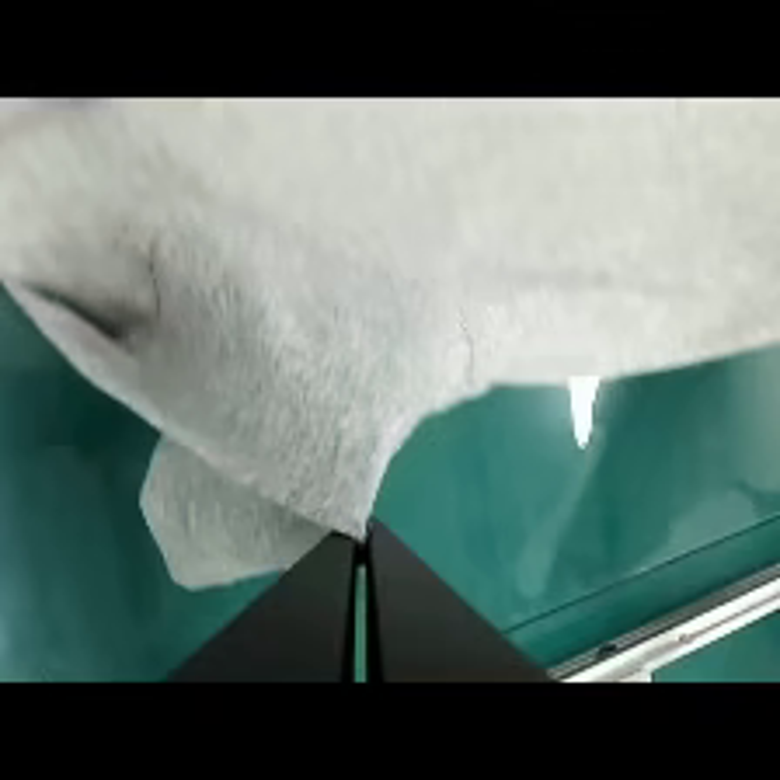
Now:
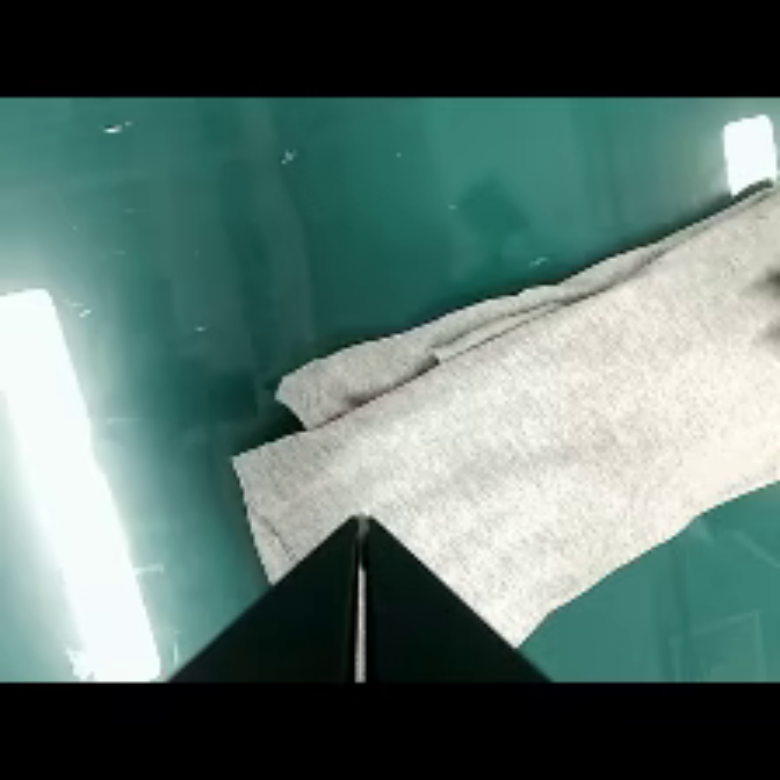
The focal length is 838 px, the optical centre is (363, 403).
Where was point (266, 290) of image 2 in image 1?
out of view
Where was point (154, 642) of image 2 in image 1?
out of view
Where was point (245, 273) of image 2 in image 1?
out of view
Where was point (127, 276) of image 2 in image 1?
out of view
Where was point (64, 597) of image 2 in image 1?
out of view
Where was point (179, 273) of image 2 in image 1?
out of view
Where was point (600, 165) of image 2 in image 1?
out of view
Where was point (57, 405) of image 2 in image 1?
out of view
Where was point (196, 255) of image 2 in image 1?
out of view
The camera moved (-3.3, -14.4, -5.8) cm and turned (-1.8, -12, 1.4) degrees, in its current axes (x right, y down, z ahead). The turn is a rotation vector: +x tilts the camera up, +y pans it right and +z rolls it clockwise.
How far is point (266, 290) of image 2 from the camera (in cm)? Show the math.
In image 1: out of view, so can't triangulate
Estimated depth ≈ 38.4 cm
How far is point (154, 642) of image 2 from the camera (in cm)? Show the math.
In image 1: out of view, so can't triangulate
Estimated depth ≈ 40.1 cm
